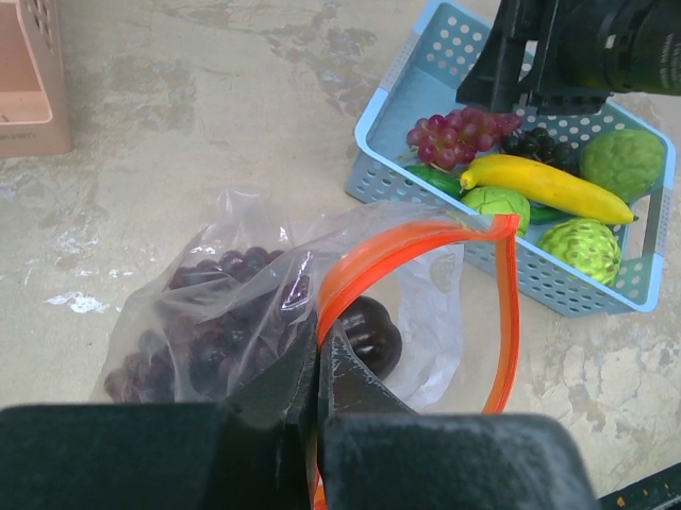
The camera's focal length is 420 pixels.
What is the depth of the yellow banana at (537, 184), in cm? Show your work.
Actual size ≈ 15.2 cm
Opposite edges: (469, 168), (628, 206)
Size in pixels = √((628 − 469)² + (206 − 168)²) = 163 px
Distance from the camera = focal length × actual size ÷ size in pixels = 420 × 15.2 ÷ 163 = 39.2 cm
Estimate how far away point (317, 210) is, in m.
0.386
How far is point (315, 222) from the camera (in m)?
0.379
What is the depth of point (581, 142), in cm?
46.2
